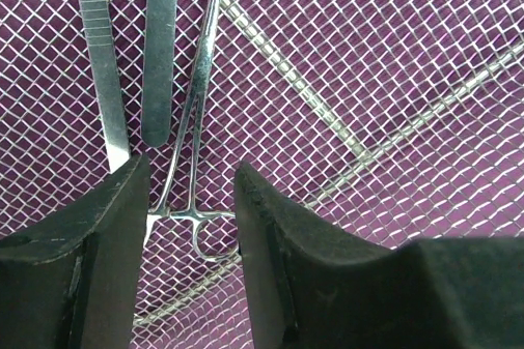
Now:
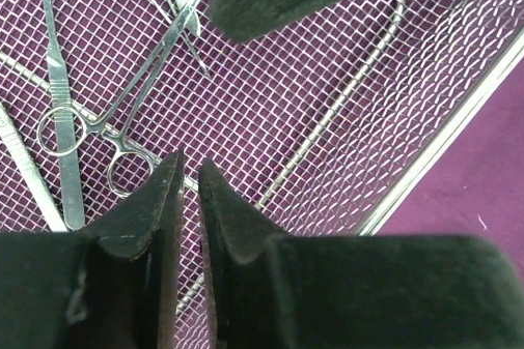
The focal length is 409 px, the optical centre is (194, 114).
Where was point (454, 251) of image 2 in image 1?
on the gripper
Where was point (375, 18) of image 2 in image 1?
out of view
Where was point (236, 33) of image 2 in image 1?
moved
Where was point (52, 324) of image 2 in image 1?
on the gripper
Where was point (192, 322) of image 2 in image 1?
hidden
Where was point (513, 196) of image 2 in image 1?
out of view
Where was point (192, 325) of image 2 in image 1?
hidden
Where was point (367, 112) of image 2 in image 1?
out of view
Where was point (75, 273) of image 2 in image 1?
on the gripper
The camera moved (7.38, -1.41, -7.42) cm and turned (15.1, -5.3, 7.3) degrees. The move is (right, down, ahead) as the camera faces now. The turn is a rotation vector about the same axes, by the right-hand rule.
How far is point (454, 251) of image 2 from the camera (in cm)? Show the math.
In image 1: it moves with the camera, so can't triangulate
Estimated depth: about 3.3 cm
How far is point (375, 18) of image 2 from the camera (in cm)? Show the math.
In image 1: out of view, so can't triangulate
Estimated depth: about 21.3 cm
